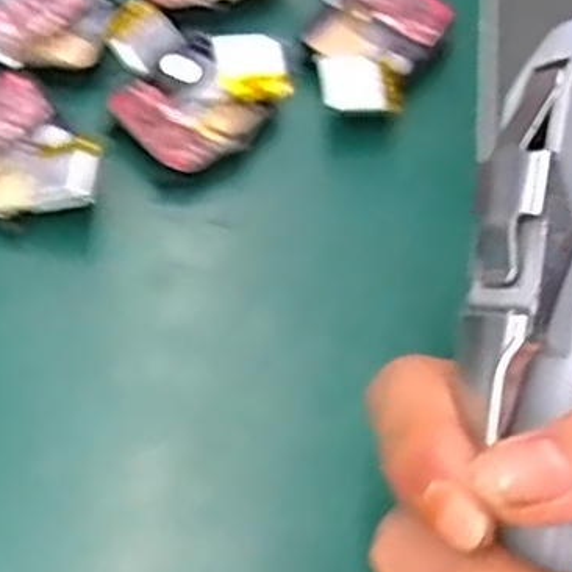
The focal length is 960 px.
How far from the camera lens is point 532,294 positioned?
0.593ft

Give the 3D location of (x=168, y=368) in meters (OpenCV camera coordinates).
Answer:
(-0.036, 0.025, 0.289)

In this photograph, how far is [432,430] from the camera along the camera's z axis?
0.592ft

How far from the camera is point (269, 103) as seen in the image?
286 millimetres

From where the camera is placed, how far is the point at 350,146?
295 millimetres

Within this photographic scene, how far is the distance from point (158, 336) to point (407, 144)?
9.7cm

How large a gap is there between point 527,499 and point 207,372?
140 millimetres

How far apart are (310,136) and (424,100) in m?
0.043

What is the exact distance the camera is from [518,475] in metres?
0.167

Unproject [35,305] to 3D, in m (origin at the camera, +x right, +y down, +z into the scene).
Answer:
(-0.074, 0.006, 0.282)

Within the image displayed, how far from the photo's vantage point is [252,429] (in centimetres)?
29.2

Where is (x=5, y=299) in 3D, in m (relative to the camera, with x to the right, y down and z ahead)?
(-0.082, 0.004, 0.280)

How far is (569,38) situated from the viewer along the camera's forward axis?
192 millimetres

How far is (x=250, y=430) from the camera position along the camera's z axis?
0.293 metres

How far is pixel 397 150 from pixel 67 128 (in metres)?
0.100

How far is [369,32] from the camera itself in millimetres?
310
